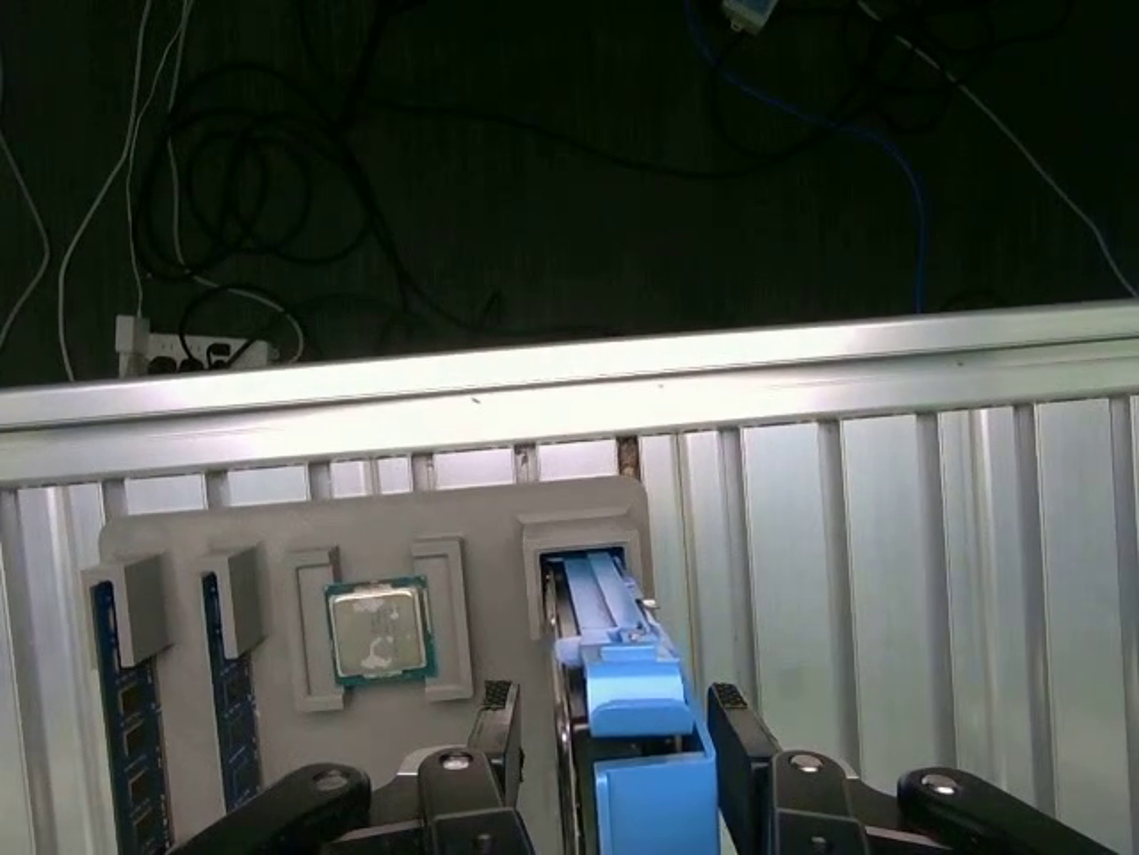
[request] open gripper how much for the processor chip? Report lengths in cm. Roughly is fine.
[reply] about 4 centimetres
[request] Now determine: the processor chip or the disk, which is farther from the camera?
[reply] the processor chip
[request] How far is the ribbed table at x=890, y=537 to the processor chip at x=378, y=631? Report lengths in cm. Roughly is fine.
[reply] about 20 centimetres
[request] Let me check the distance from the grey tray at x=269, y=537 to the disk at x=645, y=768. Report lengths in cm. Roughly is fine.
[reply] about 19 centimetres
